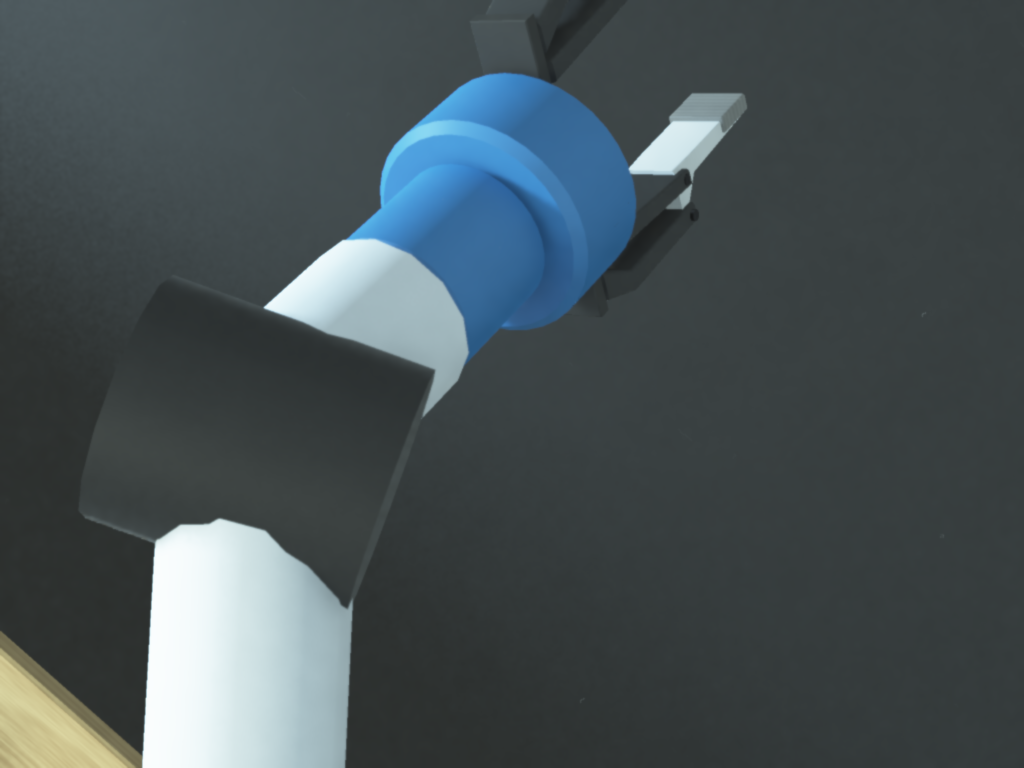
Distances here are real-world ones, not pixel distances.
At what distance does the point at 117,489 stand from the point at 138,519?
1.3 centimetres

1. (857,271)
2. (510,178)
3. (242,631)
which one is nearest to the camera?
(242,631)

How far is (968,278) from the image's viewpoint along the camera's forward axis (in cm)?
161.6

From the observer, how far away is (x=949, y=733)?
1618mm

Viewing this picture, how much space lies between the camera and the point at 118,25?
1.615 meters

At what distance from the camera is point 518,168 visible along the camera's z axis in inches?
26.66

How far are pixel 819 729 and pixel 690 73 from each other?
0.506 m

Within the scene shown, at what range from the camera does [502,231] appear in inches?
26.38

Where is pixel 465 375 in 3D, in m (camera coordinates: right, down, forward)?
(-0.035, -0.006, 1.616)

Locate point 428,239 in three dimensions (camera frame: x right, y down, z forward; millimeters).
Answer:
(-26, -44, 653)

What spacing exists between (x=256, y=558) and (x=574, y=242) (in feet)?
0.534

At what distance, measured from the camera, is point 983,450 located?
5.303ft

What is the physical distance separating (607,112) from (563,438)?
249 mm

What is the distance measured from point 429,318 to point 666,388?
38.98 inches

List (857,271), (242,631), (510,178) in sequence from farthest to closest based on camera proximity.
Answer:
(857,271) → (510,178) → (242,631)

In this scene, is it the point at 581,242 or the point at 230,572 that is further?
the point at 581,242

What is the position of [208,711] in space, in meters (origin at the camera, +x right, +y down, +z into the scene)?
(-0.082, 0.089, 0.580)

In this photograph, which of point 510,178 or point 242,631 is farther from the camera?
point 510,178

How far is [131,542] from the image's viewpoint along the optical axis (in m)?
1.617

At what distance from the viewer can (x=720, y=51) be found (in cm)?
161.5

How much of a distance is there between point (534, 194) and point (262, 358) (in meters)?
0.130

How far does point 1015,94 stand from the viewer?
1.615 metres
